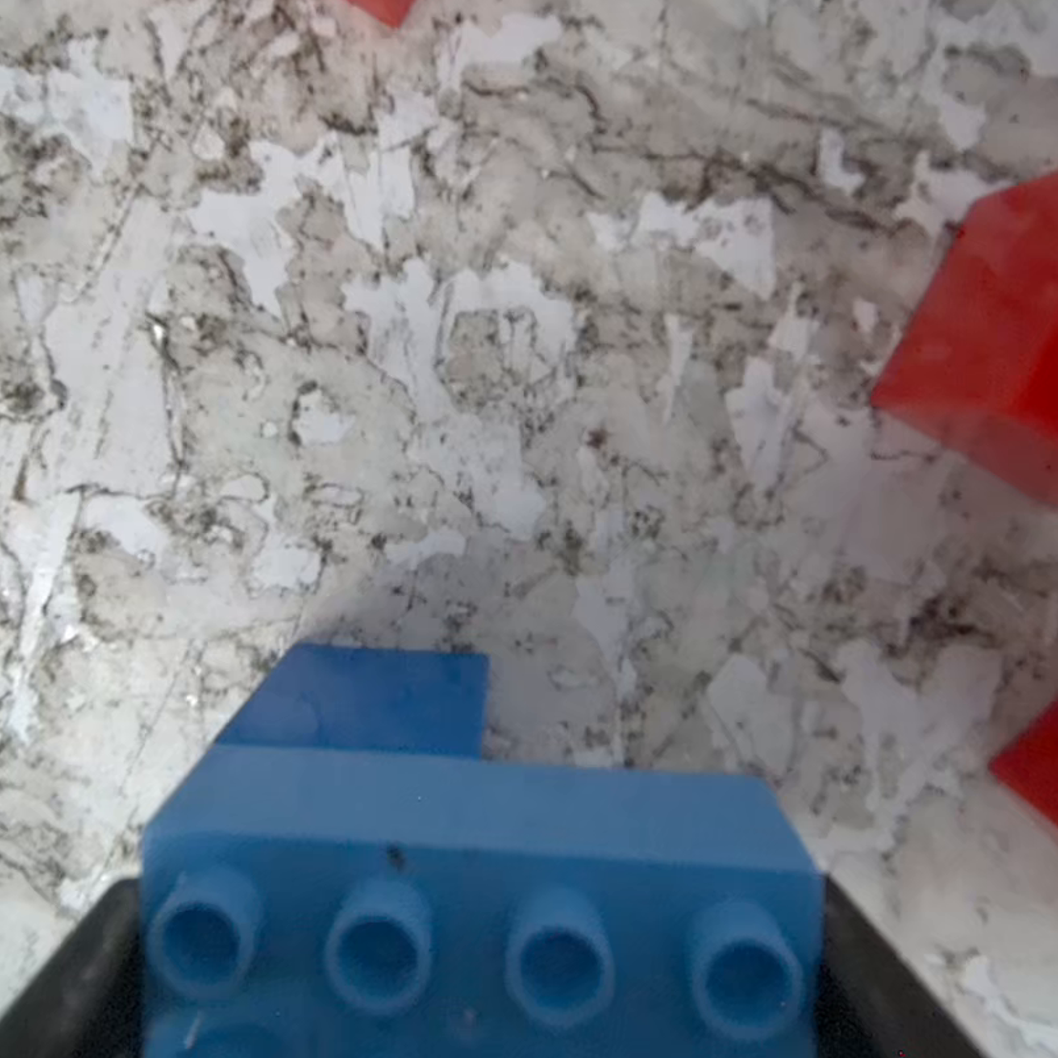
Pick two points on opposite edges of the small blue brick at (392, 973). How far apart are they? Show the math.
True span ~ 4.9 cm
Opposite edges: (146, 956), (810, 1004)
Span in pixels = sqrt((810 - 146)**2 + (1004 - 956)**2) = 666 px
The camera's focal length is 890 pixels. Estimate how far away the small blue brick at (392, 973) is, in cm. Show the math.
Depth = focal length * true span / span in pixels = 890 * 4.9 / 666 = 6.5 cm
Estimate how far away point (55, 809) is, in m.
0.145
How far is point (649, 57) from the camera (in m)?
0.133
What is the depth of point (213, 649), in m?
0.142
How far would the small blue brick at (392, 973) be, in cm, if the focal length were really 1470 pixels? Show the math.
Depth = focal length * true span / span in pixels = 1470 * 4.9 / 666 = 10.8 cm
